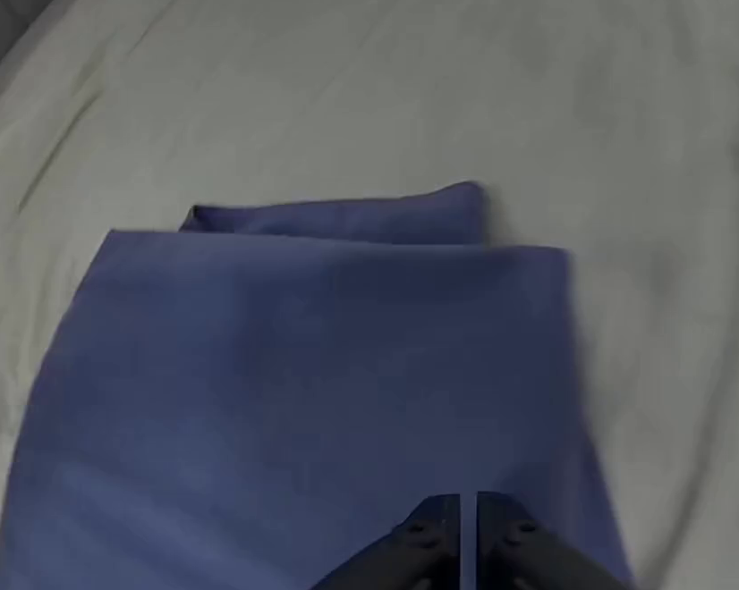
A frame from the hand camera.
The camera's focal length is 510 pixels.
[INFO] the surface at (430, 233) depth value: 0.198 metres
[INFO] the surface at (612, 127) depth value: 0.191 metres
[INFO] the surface at (349, 290) camera depth: 0.189 metres
[INFO] distance camera to the surface at (504, 2): 0.252 metres
[INFO] measured depth of the surface at (370, 77): 0.257 metres
[INFO] lens-to-surface at (471, 423) distance: 0.155 metres
[INFO] range to the surface at (708, 563): 0.114 metres
